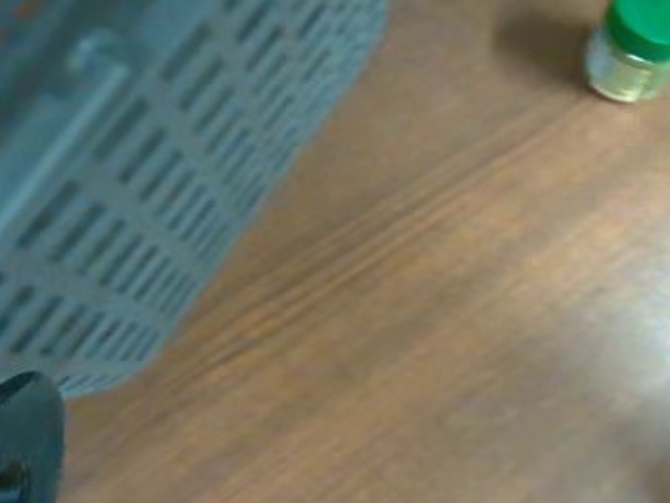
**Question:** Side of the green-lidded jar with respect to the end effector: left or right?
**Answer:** right

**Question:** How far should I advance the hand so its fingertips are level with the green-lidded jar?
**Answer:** roughly 34.3 cm

